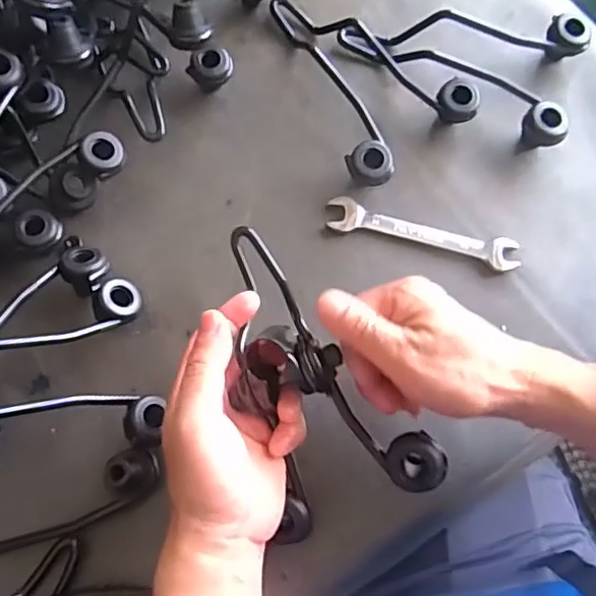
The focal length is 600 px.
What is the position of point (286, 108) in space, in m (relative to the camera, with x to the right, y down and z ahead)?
(-0.010, -0.157, 0.497)

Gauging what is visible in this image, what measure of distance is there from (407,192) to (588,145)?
152mm

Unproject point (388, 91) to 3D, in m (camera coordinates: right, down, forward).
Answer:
(0.075, -0.173, 0.501)

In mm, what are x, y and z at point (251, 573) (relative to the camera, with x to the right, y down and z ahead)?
(-25, 148, 324)

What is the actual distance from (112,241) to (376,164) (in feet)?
0.690

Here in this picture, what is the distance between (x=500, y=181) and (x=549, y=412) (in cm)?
22.1

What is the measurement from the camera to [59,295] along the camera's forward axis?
18.57 inches

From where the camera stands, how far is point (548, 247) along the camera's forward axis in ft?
1.497

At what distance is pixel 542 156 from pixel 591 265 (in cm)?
9.6

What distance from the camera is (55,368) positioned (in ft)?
1.433

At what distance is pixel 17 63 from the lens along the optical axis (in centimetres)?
42.1

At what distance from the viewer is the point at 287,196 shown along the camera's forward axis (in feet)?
1.551

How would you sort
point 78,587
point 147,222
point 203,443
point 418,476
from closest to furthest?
1. point 203,443
2. point 418,476
3. point 78,587
4. point 147,222

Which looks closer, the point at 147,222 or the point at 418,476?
the point at 418,476

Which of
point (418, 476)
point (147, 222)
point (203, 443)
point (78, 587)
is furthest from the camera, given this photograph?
point (147, 222)

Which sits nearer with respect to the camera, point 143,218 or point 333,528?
point 333,528

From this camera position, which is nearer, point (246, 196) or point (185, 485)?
point (185, 485)

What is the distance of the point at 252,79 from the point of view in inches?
19.95

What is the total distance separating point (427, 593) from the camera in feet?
1.620

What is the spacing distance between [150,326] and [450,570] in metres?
0.319

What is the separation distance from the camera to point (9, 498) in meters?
0.420

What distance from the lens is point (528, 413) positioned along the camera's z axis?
31.8 centimetres

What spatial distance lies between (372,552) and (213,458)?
0.174 meters
